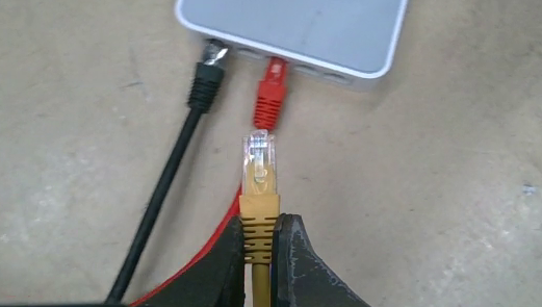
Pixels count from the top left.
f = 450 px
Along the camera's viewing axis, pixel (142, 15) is 231 millimeters out.
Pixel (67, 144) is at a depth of 221 millimeters.
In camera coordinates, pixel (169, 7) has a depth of 232 millimeters.
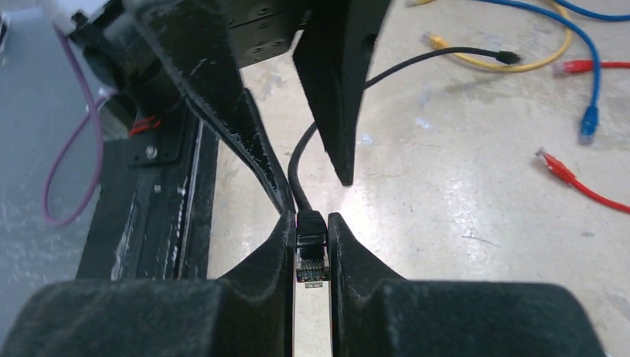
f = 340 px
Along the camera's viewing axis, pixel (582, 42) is 410 millimeters out.
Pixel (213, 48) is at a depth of 99 millimeters.
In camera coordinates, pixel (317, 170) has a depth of 381 millimeters.
